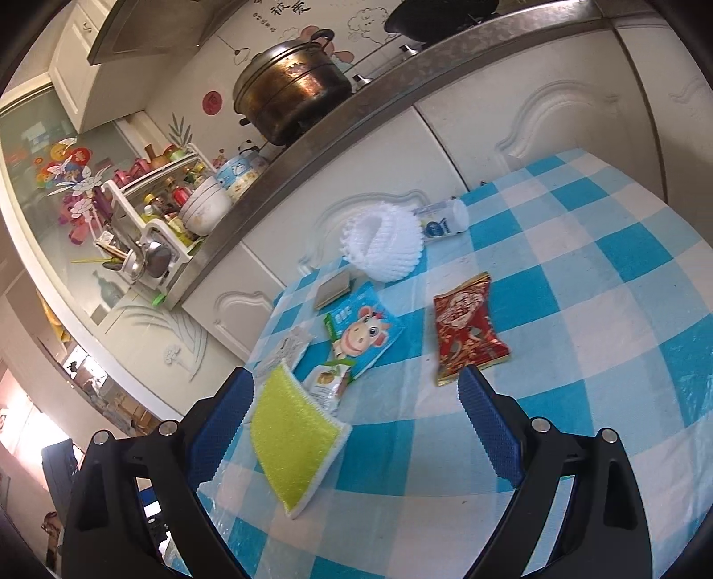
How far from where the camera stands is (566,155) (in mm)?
266

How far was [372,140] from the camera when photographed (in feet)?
1.166

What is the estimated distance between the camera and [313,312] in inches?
15.59

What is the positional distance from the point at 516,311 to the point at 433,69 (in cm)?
30.7

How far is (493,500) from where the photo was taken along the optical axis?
9.9 cm

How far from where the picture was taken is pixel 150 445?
53 mm

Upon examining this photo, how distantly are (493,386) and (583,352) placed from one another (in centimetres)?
6.4

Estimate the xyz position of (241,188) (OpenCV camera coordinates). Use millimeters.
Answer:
(-305, -277, 631)

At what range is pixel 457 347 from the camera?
0.589 ft

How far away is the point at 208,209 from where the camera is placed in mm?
517

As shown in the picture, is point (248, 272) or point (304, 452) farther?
point (248, 272)

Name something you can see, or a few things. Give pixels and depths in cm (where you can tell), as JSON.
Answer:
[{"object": "cow-print wrapper", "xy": [361, 332], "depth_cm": 26.0}, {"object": "white foam net", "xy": [383, 245]}, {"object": "red snack wrapper", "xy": [468, 328], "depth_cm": 17.7}]

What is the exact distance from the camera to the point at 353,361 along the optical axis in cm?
23.8

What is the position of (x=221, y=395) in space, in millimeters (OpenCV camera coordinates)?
(-49, 36, 85)

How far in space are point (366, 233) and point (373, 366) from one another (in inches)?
5.44

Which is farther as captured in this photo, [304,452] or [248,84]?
[248,84]

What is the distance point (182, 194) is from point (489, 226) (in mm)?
789

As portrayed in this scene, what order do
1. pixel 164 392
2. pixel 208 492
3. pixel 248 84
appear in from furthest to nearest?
pixel 164 392, pixel 248 84, pixel 208 492
